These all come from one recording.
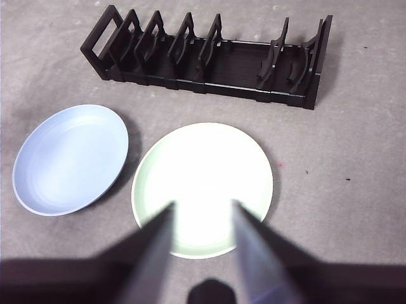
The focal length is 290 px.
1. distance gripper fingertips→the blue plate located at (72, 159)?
Around 42.1 cm.
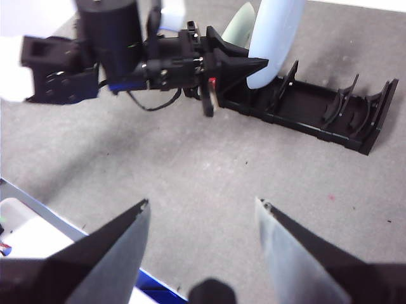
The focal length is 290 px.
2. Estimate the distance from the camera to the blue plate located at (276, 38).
Around 37.2 cm.
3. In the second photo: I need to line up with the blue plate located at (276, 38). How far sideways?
8.9 cm right.
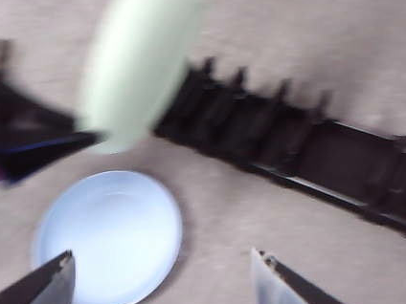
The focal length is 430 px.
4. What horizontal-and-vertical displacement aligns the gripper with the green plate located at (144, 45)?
2.3 cm left / 4.4 cm up.
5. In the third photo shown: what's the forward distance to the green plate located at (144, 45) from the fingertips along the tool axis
Around 28.5 cm.
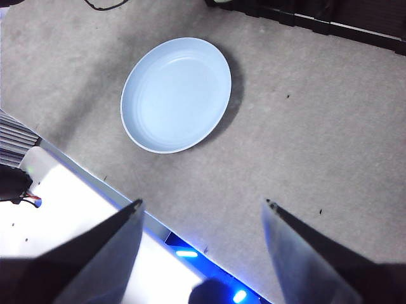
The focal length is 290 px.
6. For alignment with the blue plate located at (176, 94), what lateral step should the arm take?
5.2 cm left.
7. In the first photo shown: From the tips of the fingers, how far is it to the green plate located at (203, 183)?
Around 29.2 cm.
